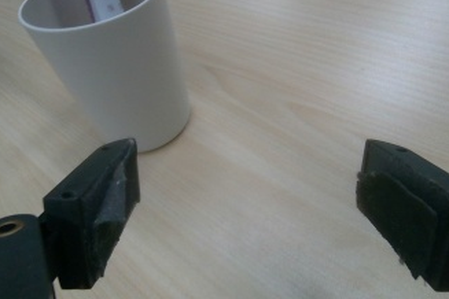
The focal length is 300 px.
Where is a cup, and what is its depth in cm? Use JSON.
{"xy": [113, 55], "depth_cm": 15.0}
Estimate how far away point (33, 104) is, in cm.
26.0
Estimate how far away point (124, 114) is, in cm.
18.0
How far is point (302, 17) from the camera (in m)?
0.304
